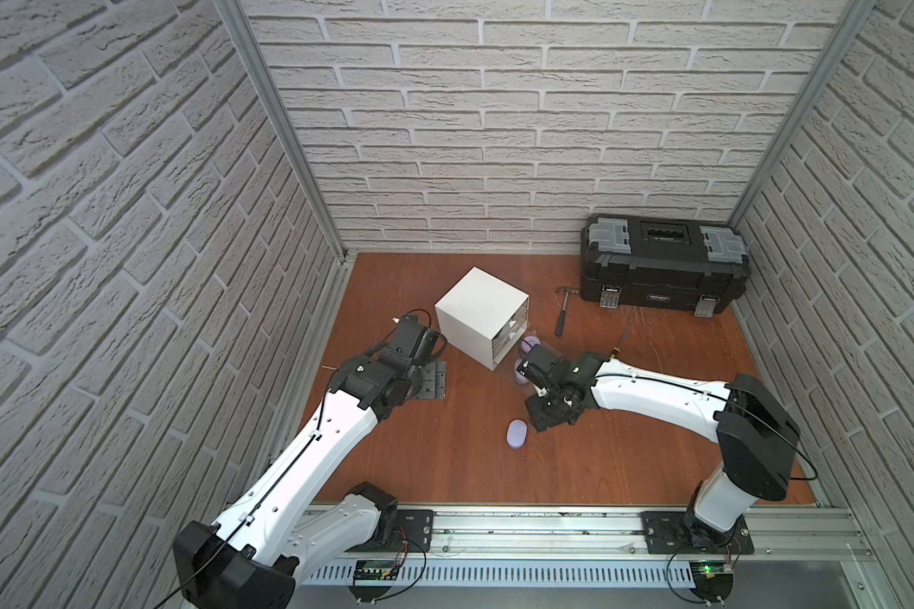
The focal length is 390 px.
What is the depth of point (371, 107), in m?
0.913
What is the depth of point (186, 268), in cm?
66.2
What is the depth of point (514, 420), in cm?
87.1
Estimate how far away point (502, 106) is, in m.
0.913
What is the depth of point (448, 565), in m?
0.721
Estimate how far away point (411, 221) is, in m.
1.175
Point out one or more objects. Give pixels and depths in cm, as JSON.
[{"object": "yellow black screwdriver", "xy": [629, 319], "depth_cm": 106.8}, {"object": "black plastic toolbox", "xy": [629, 259], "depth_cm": 98.0}, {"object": "steel claw hammer", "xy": [567, 291], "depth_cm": 112.0}]
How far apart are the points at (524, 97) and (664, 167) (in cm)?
41.7
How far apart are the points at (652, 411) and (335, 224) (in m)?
1.028
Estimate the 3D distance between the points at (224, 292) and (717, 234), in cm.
113.5
